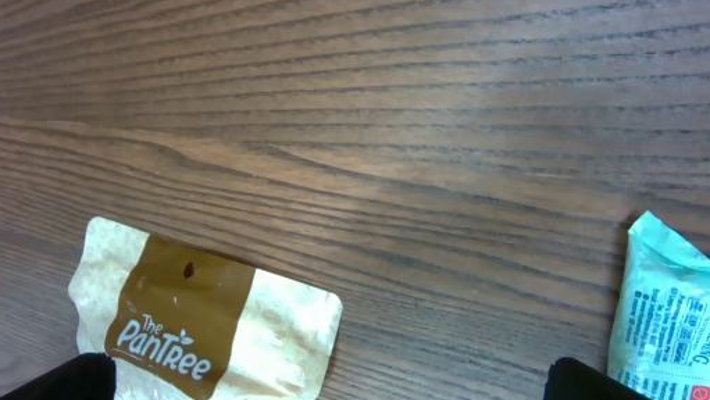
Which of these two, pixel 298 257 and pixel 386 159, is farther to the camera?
pixel 298 257

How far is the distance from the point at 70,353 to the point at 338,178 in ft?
0.712

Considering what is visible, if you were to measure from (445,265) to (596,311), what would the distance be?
5.5 cm

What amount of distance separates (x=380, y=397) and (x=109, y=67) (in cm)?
21.1

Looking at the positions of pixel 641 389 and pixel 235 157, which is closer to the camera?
pixel 641 389

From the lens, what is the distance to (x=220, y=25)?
0.661 ft

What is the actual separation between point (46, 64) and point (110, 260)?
116mm

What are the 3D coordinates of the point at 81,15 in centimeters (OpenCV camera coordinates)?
(-14.4, -9.7, 23.0)

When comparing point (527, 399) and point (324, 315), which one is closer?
point (527, 399)

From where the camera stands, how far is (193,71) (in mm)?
210

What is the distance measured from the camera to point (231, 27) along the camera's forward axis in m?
0.200

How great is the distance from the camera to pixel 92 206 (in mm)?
246

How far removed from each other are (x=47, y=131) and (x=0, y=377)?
0.189 metres

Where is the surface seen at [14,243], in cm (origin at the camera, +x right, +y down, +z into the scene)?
(-21.9, 2.8, 27.6)

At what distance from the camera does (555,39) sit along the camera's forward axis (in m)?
0.157

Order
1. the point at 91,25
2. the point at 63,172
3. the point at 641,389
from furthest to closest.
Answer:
the point at 63,172
the point at 91,25
the point at 641,389

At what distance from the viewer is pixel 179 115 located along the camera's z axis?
21.6 centimetres

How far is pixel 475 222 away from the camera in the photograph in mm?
174

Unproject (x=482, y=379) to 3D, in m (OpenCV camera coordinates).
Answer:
(0.051, 0.072, 0.181)

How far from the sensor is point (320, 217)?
0.645ft

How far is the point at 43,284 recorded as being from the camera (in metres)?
0.271

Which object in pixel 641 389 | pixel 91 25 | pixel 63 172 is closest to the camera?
pixel 641 389

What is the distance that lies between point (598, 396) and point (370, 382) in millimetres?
135
